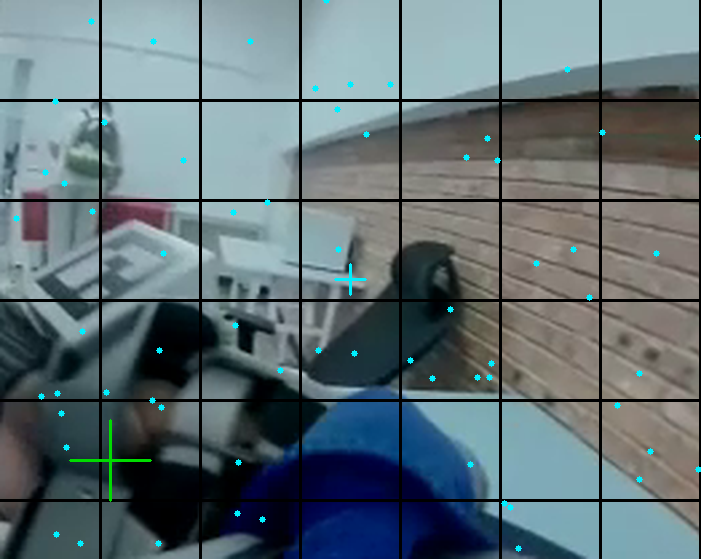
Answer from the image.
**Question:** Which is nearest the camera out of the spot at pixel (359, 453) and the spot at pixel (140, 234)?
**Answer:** spot at pixel (359, 453)

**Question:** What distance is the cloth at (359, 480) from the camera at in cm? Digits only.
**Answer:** 9.2

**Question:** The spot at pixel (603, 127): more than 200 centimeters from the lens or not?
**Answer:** no

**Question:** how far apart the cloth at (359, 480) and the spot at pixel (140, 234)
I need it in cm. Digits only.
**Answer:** 14.2

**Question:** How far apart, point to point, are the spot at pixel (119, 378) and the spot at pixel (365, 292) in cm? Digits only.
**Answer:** 167.9

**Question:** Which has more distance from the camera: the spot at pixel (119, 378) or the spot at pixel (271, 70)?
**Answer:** spot at pixel (271, 70)

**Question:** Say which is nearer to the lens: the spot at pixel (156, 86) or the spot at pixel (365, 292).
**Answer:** spot at pixel (365, 292)

